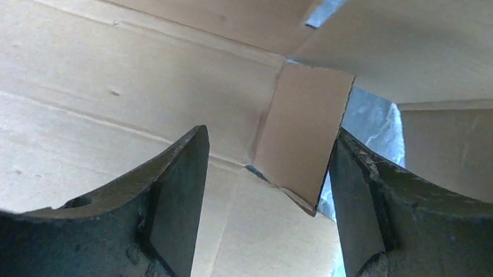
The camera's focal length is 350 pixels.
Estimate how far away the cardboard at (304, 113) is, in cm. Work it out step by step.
True size ≈ 5.1 cm
Edges: (283, 189), (318, 68)
Apparent size = √((318 - 283)² + (189 - 68)²) = 126 px
Depth = focal length × true size / apparent size = 350 × 5.1 / 126 = 14.2 cm
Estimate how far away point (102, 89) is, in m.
0.170
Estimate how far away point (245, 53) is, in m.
0.170
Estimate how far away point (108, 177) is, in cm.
17.3
